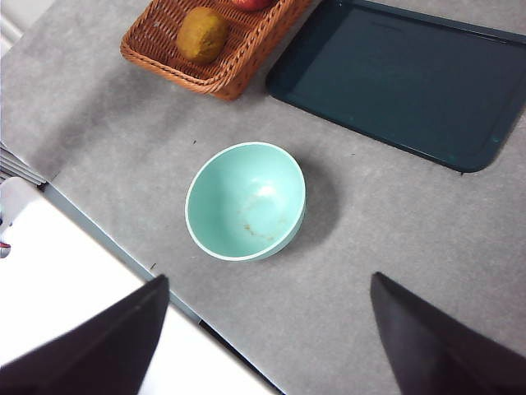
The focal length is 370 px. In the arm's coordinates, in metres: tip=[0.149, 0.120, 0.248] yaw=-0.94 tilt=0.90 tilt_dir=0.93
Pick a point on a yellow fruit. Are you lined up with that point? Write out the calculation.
Yellow fruit: pixel (203, 32)
Going straight down, the gripper lands at: (360, 350)
Error right in the picture ≈ -0.144 m
Error up in the picture ≈ 0.356 m
Picture right, in the arm's axes = (cos(yaw), sin(yaw)) = (cos(-0.94), sin(-0.94)) = (0.590, -0.808)
Picture up, in the arm's axes = (-sin(yaw), cos(yaw)) = (0.808, 0.590)
Move = error right · picture right + error up · picture up = -0.144 · (0.590, -0.808) + 0.356 · (0.808, 0.590) = (0.203, 0.326) m
Target = tip + move = (0.149, 0.120) + (0.203, 0.326) = (0.352, 0.446) m
Distance to move = √(0.203² + 0.326²) = 0.384 m
Lined up (within 0.02 m)? 0.384 ≥ 0.02, so no
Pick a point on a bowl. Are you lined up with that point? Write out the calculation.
Bowl: pixel (245, 197)
Going straight down, the gripper lands at: (360, 350)
Error right in the picture ≈ -0.108 m
Error up in the picture ≈ 0.157 m
Picture right, in the arm's axes = (cos(yaw), sin(yaw)) = (cos(-0.94), sin(-0.94)) = (0.590, -0.808)
Picture up, in the arm's axes = (-sin(yaw), cos(yaw)) = (0.808, 0.590)
Move = error right · picture right + error up · picture up = -0.108 · (0.590, -0.808) + 0.157 · (0.808, 0.590) = (0.063, 0.180) m
Target = tip + move = (0.149, 0.120) + (0.063, 0.180) = (0.212, 0.300) m
Distance to move = √(0.063² + 0.180²) = 0.191 m
Lined up (within 0.02 m)? 0.191 ≥ 0.02, so no
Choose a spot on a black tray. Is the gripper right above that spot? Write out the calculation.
Black tray: pixel (430, 85)
Going straight down, the gripper lands at: (360, 350)
Error right in the picture ≈ 0.099 m
Error up in the picture ≈ 0.254 m
Picture right, in the arm's axes = (cos(yaw), sin(yaw)) = (cos(-0.94), sin(-0.94)) = (0.590, -0.808)
Picture up, in the arm's axes = (-sin(yaw), cos(yaw)) = (0.808, 0.590)
Move = error right · picture right + error up · picture up = 0.099 · (0.590, -0.808) + 0.254 · (0.808, 0.590) = (0.264, 0.070) m
Target = tip + move = (0.149, 0.120) + (0.264, 0.070) = (0.413, 0.190) m
Distance to move = √(0.264² + 0.070²) = 0.273 m
Lined up (within 0.02 m)? 0.273 ≥ 0.02, so no
